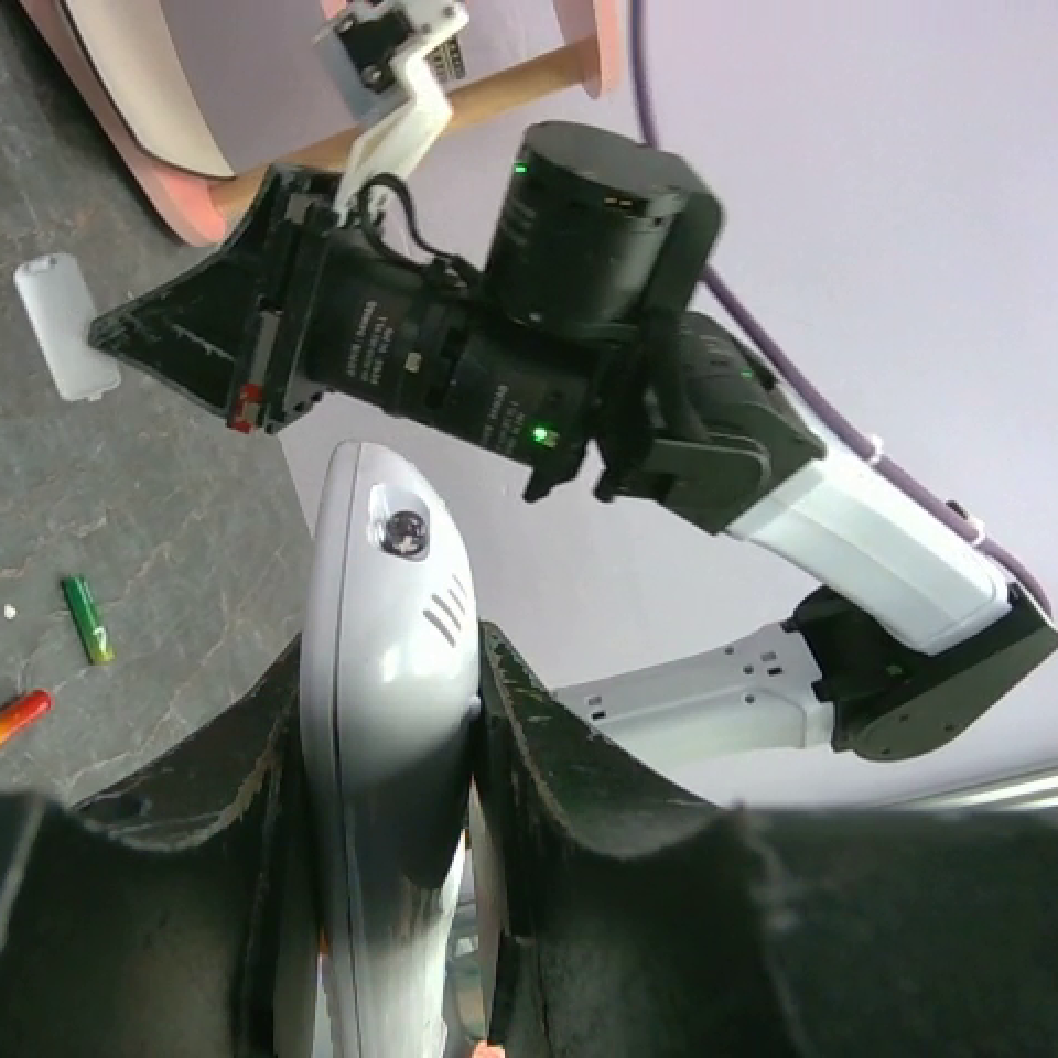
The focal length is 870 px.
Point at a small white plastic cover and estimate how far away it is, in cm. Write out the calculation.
Pixel: (54, 292)
Edge pixels: (41, 259), (95, 398)
Span in pixels = sqrt((95 - 41)^2 + (398 - 259)^2) = 149 px
True span: about 6.0 cm
Depth = focal length * true span / span in pixels = 870 * 6.0 / 149 = 35.0 cm
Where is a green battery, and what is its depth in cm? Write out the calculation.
Pixel: (78, 594)
Edge pixels: (72, 579), (104, 663)
Span in pixels = sqrt((104 - 72)^2 + (663 - 579)^2) = 90 px
True span: about 4.2 cm
Depth = focal length * true span / span in pixels = 870 * 4.2 / 90 = 40.6 cm
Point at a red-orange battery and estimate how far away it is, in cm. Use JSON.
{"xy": [14, 717], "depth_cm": 33.0}
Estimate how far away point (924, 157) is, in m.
0.743
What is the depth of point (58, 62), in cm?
56.6
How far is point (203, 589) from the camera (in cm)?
55.2
